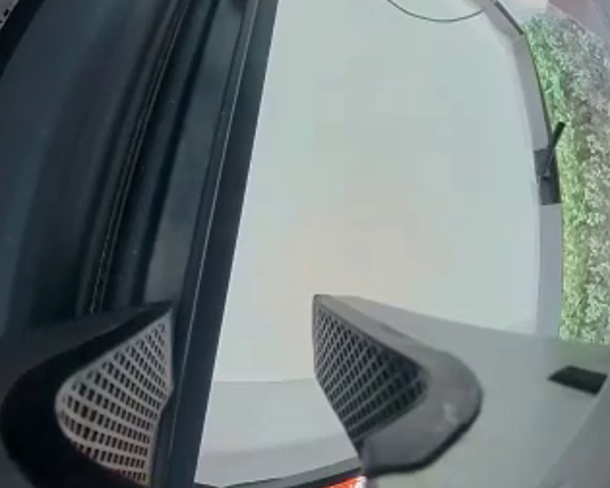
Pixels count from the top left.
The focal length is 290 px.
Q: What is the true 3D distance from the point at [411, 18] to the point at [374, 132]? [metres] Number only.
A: 0.243
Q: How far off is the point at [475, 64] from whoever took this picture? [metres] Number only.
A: 0.457
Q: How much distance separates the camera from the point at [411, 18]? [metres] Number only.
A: 0.356
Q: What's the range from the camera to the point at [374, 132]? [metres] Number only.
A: 0.303
